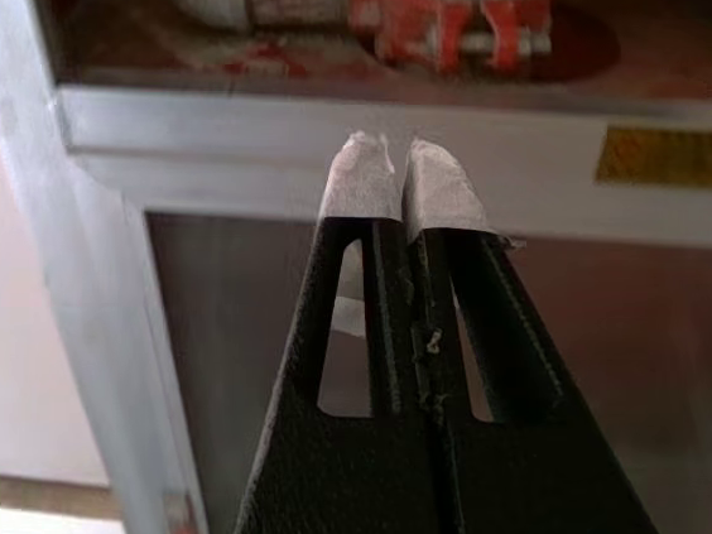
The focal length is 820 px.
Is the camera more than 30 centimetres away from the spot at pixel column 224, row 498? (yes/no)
Yes
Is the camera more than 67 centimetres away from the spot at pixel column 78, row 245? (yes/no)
No
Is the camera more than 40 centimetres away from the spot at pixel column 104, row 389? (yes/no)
Yes
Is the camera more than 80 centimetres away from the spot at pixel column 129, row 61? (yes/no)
No
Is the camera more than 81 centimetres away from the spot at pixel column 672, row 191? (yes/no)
No
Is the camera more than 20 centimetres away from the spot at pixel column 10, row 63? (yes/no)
Yes
